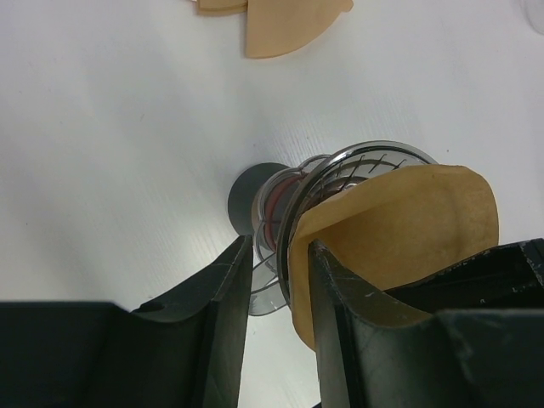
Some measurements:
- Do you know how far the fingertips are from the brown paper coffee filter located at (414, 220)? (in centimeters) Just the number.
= 6.7
